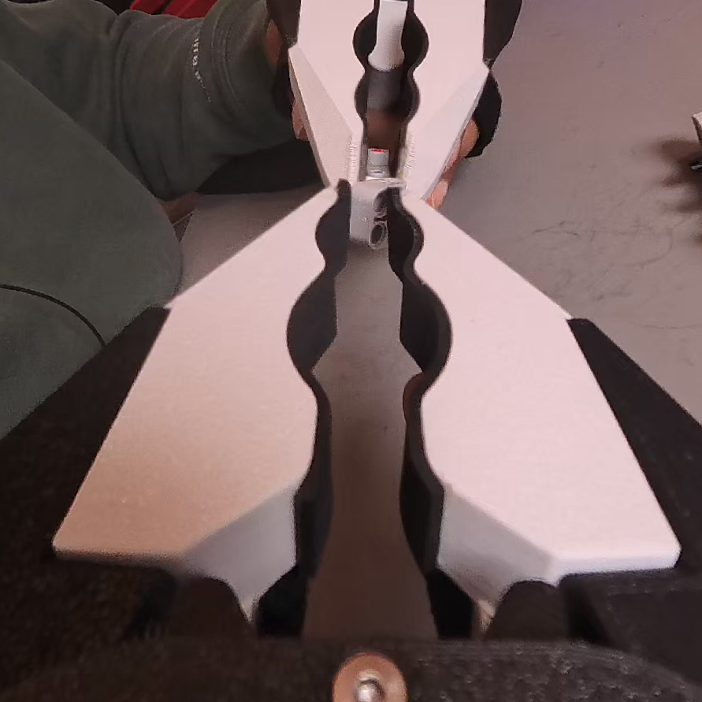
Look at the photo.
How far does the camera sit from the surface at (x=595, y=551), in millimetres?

67 mm.

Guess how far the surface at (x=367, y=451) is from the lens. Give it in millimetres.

222 mm.

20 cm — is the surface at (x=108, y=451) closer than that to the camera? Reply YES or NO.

YES.

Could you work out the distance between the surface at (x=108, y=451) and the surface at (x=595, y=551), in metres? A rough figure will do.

0.05 m.

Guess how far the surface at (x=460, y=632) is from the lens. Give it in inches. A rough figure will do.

7 in.

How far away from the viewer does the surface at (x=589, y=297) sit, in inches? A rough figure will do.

8 in.

